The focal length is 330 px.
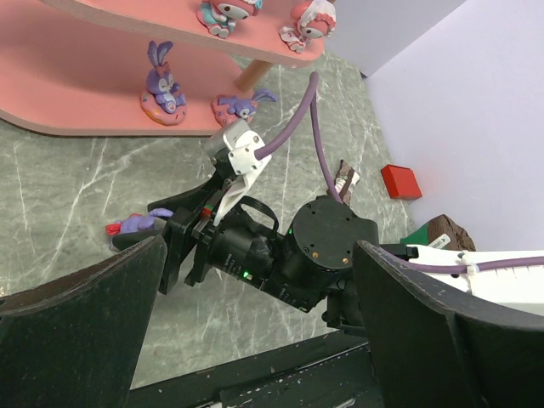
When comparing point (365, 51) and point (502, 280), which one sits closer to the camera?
point (502, 280)

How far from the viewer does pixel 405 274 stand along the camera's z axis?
9.9 cm

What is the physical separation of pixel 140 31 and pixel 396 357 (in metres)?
0.296

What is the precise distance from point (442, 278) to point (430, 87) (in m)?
0.766

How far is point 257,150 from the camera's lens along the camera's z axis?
263 millimetres

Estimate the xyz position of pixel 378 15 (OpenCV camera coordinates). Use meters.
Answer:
(0.274, -0.484, 0.837)

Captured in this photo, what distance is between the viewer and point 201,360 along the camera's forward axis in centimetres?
38.4

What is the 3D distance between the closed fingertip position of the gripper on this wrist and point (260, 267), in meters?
0.144

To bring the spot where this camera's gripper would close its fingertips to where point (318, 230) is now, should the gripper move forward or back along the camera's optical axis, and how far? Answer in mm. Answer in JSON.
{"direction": "forward", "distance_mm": 94}

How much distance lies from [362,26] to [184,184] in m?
0.697

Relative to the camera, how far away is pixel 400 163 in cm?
94.6

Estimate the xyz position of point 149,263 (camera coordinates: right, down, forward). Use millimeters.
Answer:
(-48, 23, 131)

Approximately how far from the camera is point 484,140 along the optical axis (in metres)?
0.784

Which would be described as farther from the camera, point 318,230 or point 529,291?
point 529,291

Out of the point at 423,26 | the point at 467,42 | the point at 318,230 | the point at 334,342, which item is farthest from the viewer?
the point at 423,26

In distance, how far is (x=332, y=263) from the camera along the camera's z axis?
235mm

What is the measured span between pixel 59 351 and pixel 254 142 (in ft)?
0.692

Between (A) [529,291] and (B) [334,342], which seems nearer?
(A) [529,291]

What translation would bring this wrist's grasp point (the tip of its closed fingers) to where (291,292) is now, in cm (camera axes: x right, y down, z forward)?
(2.4, 5.8, 14.3)

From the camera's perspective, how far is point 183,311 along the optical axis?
0.393m

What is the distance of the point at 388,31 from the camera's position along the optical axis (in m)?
0.887

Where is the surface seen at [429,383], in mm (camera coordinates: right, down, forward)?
(37, 42, 77)

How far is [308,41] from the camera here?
400mm

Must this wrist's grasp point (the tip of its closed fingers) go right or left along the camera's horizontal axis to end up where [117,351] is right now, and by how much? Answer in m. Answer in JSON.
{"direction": "left", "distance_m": 0.043}

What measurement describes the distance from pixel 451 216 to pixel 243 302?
634mm

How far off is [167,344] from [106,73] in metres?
0.338

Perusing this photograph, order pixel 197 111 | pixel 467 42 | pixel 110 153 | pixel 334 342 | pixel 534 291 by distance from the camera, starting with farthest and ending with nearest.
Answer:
pixel 467 42 → pixel 334 342 → pixel 197 111 → pixel 110 153 → pixel 534 291
